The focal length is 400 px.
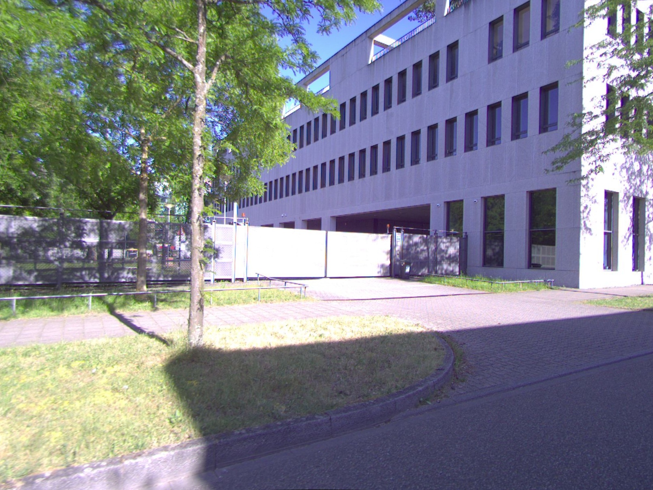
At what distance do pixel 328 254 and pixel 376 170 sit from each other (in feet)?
45.1

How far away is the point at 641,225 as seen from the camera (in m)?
22.0

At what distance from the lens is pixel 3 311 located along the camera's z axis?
7.61 metres

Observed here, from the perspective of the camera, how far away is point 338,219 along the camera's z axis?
42050mm

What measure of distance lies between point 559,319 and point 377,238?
11.7 metres

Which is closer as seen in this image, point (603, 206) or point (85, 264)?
point (85, 264)

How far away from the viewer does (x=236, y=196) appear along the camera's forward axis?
12305 millimetres

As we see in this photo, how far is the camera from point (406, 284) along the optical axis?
15.9 meters

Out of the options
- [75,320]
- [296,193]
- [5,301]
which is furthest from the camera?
[296,193]

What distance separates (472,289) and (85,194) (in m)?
15.0

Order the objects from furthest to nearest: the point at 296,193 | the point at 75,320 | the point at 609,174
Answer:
1. the point at 296,193
2. the point at 609,174
3. the point at 75,320

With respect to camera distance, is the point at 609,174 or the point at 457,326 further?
the point at 609,174

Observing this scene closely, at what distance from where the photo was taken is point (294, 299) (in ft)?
33.6

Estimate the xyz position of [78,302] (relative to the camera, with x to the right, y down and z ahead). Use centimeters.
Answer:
(-532, 119, 855)

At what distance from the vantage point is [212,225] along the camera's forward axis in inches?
615

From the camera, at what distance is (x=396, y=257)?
20.7 m

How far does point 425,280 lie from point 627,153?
44.2 ft

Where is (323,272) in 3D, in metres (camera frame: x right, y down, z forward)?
(-0.18, 1.22, 18.67)

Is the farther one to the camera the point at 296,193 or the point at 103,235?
the point at 296,193

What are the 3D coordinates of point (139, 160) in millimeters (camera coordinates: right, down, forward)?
(-4541, -1963, 9708)

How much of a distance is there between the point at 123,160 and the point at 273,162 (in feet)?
12.7

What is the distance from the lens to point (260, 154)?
11.3m

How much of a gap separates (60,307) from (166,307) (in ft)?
6.62
